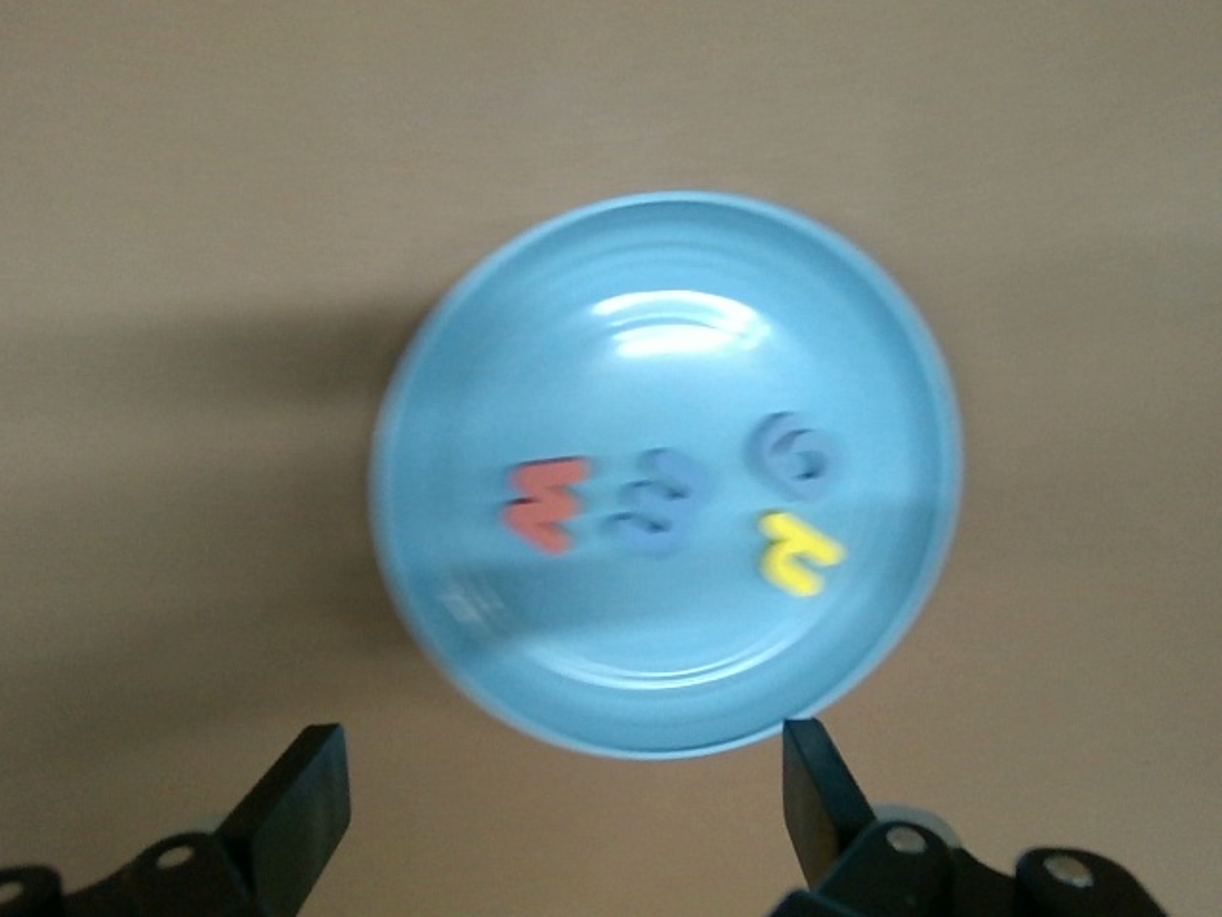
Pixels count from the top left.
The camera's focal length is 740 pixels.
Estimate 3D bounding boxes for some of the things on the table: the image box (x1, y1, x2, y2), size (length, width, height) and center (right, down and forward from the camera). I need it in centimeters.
- blue plate: [372, 193, 960, 758], [19.3, 19.0, 2.5], [2.1, 1.1, 26.0] cm

